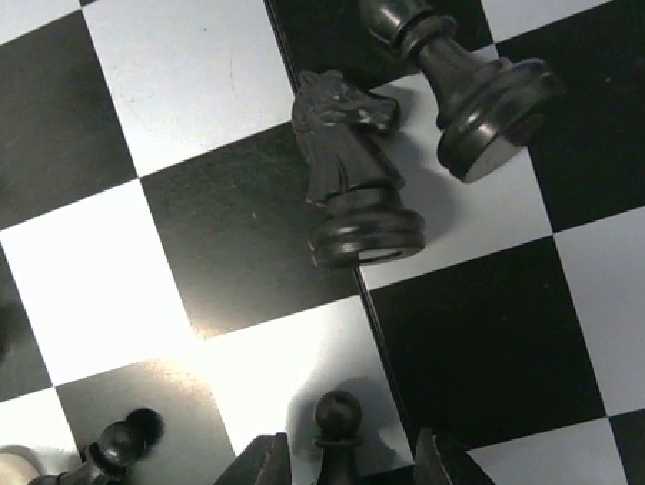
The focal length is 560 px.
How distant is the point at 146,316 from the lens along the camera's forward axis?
4.11 inches

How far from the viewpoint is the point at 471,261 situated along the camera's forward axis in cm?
9.2

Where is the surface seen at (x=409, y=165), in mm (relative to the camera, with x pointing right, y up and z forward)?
(14, 13, 92)

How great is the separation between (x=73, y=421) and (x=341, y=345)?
0.06 m

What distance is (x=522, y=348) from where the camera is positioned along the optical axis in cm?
9.1

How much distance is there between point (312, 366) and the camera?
9.9cm

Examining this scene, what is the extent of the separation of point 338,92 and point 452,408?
0.183ft

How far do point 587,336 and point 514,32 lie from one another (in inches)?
1.97

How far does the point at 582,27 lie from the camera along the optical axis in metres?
0.09

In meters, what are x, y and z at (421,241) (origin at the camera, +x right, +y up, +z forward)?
(0.015, 0.000, 0.082)

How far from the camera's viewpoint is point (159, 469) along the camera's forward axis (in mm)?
106

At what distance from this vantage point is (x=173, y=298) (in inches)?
4.05

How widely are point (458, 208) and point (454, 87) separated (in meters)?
0.02

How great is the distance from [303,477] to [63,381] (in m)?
0.06

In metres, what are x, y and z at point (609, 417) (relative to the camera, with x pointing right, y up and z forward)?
(0.048, -0.029, 0.089)

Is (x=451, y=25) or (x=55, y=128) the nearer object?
(x=451, y=25)

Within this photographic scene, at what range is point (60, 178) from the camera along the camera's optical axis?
0.11 meters

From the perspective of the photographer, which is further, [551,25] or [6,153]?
[6,153]

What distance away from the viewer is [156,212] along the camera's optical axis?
0.10 meters

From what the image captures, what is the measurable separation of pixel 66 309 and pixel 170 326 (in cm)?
2.2
